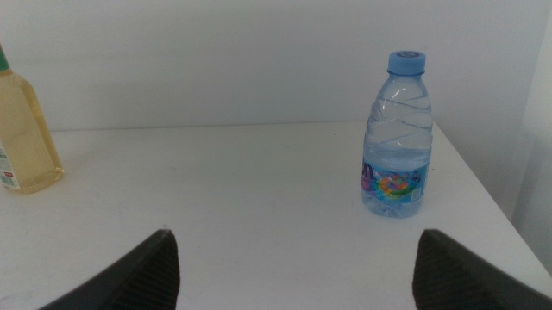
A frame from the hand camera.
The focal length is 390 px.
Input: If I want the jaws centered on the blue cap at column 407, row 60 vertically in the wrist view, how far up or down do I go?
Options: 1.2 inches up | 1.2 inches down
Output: 1.2 inches up
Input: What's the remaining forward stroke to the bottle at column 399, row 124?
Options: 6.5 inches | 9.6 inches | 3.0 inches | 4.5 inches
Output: 9.6 inches
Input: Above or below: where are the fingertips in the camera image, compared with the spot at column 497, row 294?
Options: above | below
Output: above
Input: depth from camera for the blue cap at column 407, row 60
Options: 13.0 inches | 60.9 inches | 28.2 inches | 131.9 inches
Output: 13.0 inches
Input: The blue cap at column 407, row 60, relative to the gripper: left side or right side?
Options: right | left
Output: right
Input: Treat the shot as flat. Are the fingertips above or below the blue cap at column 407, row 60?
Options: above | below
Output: below
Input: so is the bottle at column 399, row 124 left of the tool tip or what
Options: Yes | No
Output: No
